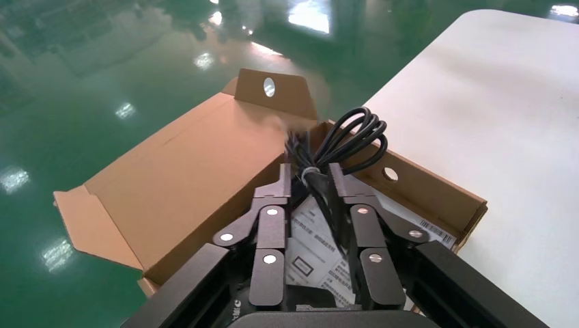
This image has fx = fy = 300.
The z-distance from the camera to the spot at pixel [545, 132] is 14.1 inches.
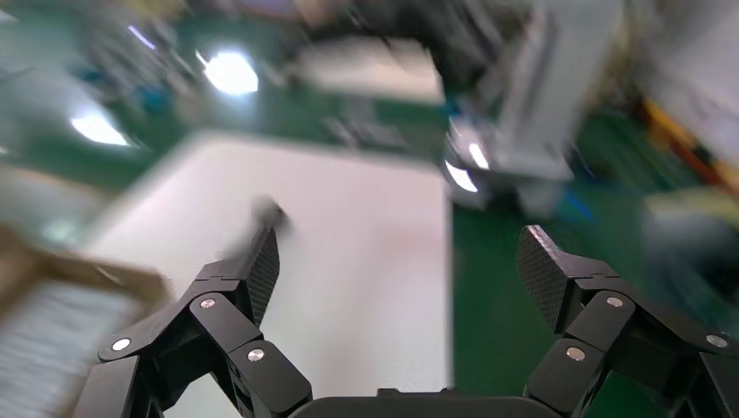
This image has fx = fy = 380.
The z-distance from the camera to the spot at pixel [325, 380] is 16.9 inches.
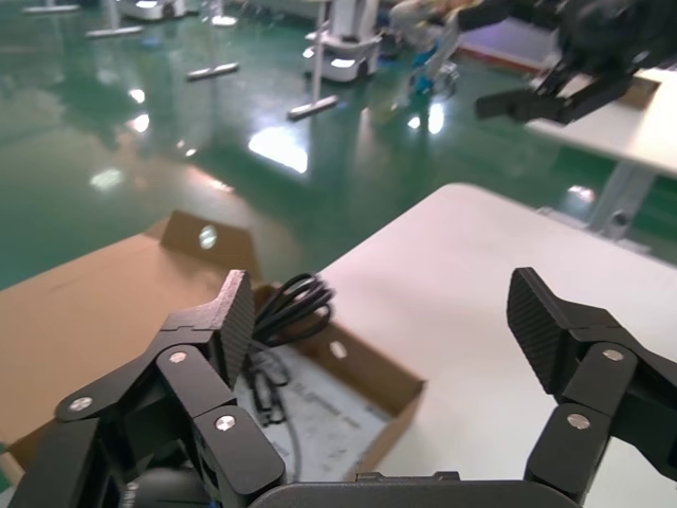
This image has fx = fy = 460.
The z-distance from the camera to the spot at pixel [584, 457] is 3.1 inches.
